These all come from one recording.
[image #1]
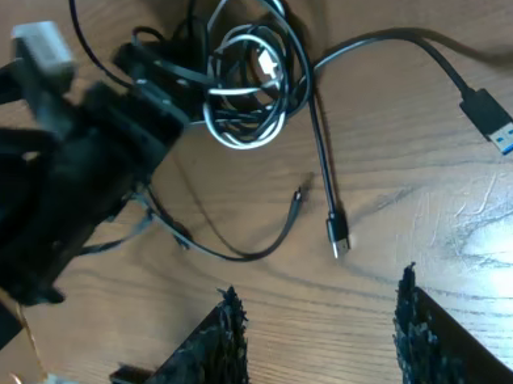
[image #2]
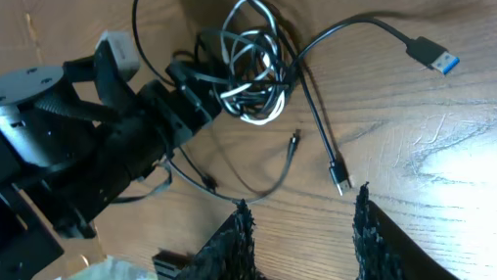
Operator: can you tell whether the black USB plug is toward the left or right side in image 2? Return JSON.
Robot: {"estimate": "right"}
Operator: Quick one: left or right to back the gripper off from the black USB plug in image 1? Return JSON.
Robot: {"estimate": "left"}
